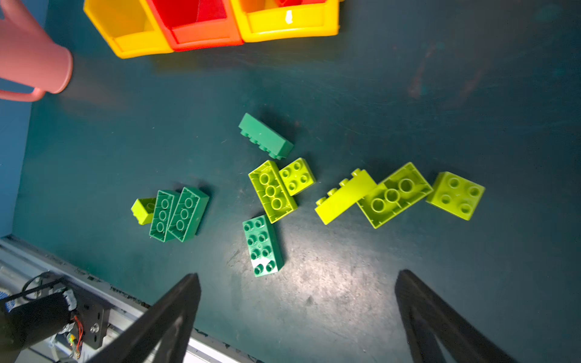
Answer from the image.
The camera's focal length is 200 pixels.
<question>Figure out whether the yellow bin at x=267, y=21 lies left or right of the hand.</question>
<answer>Left.</answer>
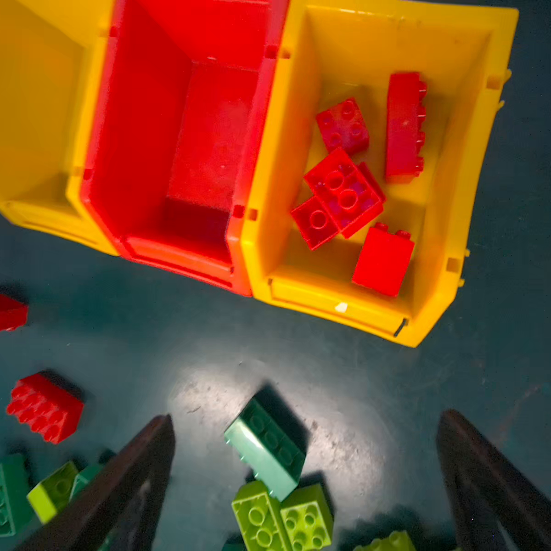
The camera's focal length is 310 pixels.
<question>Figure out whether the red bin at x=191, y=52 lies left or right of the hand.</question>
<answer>Left.</answer>
